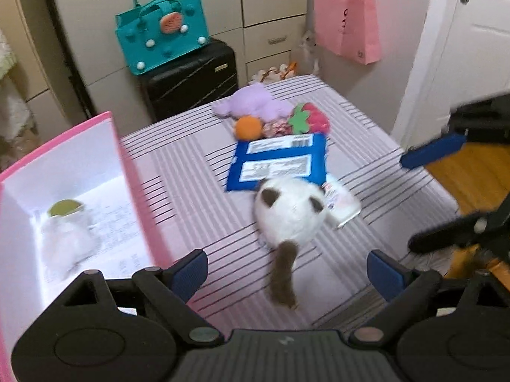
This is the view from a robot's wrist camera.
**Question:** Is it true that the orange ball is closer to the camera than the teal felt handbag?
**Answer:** Yes.

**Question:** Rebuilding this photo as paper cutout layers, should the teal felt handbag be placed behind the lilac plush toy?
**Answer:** Yes.

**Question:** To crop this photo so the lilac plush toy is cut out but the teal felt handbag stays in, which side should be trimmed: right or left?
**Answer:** Right.

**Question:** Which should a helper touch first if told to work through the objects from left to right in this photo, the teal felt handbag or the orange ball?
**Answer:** The teal felt handbag.

